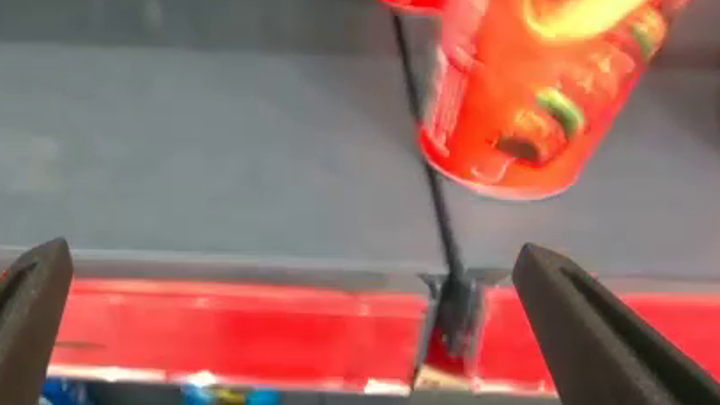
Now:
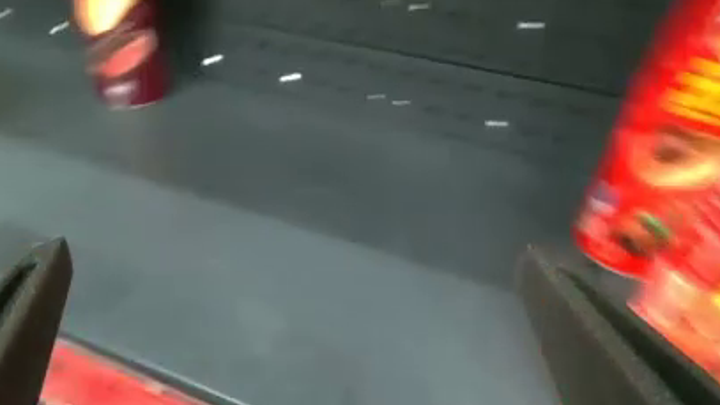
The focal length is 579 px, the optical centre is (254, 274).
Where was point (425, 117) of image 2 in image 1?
out of view
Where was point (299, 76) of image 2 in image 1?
out of view
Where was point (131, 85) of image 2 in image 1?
out of view
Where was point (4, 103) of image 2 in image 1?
out of view
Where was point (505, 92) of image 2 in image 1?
out of view
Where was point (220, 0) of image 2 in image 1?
out of view
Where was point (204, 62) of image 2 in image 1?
out of view
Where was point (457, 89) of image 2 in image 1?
out of view
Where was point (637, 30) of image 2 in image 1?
out of view
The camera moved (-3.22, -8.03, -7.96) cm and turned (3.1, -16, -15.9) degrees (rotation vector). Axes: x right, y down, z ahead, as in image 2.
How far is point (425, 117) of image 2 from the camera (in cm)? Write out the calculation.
In image 1: out of view, so can't triangulate
Depth by eye ≈ 45.9 cm
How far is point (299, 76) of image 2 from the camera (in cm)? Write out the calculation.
In image 1: out of view, so can't triangulate
Depth by eye ≈ 49.5 cm
